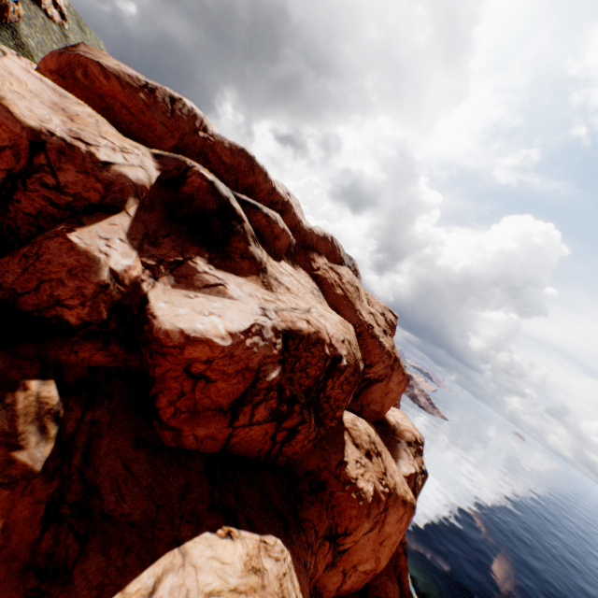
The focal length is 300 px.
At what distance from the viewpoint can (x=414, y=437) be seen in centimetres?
4034

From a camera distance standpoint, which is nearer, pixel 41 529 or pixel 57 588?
pixel 57 588

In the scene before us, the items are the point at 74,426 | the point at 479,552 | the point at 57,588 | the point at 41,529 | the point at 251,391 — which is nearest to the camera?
the point at 57,588

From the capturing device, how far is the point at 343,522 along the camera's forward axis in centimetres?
1998

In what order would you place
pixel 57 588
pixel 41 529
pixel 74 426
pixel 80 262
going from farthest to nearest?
pixel 80 262 > pixel 74 426 > pixel 41 529 > pixel 57 588

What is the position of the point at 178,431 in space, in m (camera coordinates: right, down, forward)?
(-5.73, 6.31, 14.27)

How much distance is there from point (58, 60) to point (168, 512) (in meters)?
30.6

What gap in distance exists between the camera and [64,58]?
21.7 meters

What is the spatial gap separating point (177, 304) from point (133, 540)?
9526 mm

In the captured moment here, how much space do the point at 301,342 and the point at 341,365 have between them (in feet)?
11.4

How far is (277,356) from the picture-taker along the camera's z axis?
1688 cm

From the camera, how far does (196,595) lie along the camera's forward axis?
32.0 ft

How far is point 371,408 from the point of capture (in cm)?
3822

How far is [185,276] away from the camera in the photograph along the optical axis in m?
17.4

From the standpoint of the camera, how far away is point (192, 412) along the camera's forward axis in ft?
48.1

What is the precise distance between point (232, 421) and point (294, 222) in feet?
68.0

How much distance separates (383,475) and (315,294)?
16.4m

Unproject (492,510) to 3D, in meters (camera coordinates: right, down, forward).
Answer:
(51.23, 55.92, 79.00)

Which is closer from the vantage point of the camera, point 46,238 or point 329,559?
point 46,238

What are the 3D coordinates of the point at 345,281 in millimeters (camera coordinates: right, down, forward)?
(5211, -1948, 33688)

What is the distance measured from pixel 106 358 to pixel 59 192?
29.1 ft

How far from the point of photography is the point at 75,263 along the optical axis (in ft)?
43.0

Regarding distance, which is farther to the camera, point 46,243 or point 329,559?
point 329,559
